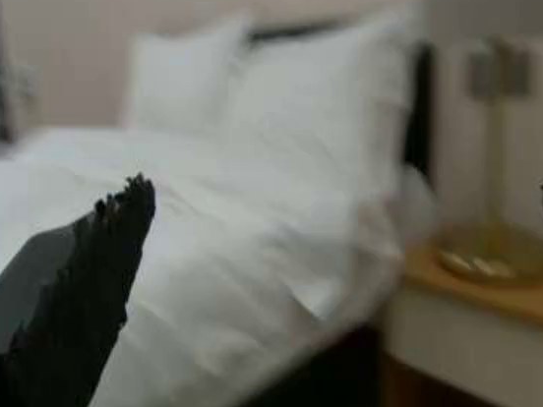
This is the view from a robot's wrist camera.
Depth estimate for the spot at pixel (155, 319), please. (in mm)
About 728 mm
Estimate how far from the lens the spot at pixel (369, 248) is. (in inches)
About 35 in
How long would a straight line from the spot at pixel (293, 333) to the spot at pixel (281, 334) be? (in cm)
About 3 cm
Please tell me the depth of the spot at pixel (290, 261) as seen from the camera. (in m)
About 0.87 m
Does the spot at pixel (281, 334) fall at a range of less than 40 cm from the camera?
No
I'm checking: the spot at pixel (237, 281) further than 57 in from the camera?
No
